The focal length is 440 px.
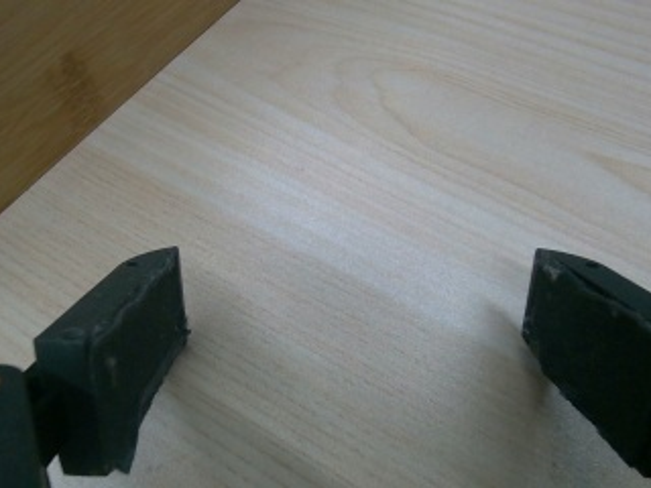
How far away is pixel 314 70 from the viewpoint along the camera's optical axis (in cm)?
14.7

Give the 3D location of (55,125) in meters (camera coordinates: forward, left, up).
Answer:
(0.120, 0.075, 0.033)

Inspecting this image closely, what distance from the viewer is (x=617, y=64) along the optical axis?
0.151 m

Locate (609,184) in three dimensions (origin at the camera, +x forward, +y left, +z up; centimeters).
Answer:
(12.5, -8.0, 1.7)

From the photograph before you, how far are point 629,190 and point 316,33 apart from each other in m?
0.111

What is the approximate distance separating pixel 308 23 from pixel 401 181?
77mm

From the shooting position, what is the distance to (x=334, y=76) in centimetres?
14.6

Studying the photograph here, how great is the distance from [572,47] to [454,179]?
0.251 feet

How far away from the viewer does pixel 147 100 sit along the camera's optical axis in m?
0.139

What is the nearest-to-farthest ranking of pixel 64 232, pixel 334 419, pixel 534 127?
1. pixel 334 419
2. pixel 64 232
3. pixel 534 127

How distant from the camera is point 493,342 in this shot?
102mm

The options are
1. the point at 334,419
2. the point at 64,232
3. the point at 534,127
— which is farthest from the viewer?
the point at 534,127

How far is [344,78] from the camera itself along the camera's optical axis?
14.5cm

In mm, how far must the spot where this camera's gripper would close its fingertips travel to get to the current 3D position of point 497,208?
44

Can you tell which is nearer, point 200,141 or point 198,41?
point 200,141

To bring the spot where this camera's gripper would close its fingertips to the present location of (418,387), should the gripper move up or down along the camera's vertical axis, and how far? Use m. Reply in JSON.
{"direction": "down", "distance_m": 0.025}

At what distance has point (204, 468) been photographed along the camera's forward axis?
0.088 meters

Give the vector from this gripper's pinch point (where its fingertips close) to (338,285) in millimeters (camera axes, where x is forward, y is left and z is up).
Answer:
(-4, 3, -4)

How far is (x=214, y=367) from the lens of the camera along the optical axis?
9.8 cm

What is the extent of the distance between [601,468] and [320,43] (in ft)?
0.472

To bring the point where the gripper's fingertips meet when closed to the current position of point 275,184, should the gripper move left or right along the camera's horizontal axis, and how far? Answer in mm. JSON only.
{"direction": "left", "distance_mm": 20}

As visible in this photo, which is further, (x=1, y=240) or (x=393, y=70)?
(x=393, y=70)

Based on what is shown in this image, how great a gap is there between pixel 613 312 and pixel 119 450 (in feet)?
0.252

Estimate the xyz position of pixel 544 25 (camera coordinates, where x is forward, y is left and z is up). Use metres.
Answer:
(0.161, -0.079, 0.079)

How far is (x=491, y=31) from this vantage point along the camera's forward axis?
0.159 m

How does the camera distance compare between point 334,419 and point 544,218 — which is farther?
point 544,218
